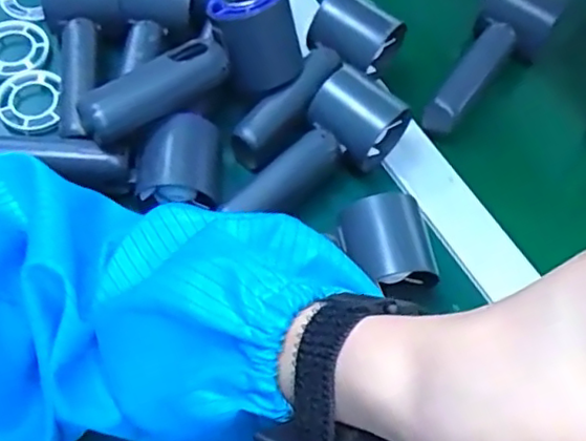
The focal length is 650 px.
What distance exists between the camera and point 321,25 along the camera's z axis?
469mm

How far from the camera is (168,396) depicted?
24.8 cm

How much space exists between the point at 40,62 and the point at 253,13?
177 mm

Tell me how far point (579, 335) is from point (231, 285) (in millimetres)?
120

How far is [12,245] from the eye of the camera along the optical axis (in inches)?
11.30

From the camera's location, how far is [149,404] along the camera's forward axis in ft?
0.839

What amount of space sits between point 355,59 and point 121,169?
18.2 centimetres

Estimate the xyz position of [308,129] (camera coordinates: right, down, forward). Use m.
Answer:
(0.010, -0.061, 0.437)

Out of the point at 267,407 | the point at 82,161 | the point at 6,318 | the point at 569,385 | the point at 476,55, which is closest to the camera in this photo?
the point at 569,385

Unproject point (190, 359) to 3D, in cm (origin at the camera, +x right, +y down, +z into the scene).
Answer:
(-3.8, 5.1, 23.8)

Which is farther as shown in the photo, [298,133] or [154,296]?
[298,133]

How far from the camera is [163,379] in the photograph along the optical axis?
24.8 centimetres

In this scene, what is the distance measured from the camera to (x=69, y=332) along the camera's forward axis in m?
0.272

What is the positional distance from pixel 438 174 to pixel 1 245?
0.318 m

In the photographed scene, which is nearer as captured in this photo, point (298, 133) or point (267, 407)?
point (267, 407)

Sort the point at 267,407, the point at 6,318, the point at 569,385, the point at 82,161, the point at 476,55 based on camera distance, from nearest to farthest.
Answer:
the point at 569,385 → the point at 267,407 → the point at 6,318 → the point at 82,161 → the point at 476,55

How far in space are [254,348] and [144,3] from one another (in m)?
0.324

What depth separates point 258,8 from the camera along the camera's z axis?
405 mm

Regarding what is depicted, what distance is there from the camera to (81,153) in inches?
15.79

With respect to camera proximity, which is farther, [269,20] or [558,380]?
[269,20]

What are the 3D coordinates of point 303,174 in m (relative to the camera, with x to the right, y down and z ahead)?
(0.007, -0.030, 0.430)

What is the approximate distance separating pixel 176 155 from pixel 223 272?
0.203 meters

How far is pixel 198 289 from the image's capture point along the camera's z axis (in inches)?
9.17
